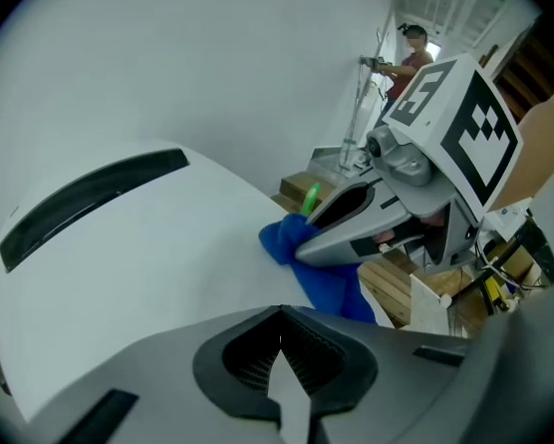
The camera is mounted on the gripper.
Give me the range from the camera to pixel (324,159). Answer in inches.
approx. 52.1 in
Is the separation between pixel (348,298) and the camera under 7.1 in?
yes
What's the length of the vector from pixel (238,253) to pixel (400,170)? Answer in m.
approx. 0.156 m
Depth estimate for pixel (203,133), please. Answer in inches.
approx. 16.3 in
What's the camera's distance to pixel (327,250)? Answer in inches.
approx. 4.5 in
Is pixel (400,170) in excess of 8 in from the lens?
no
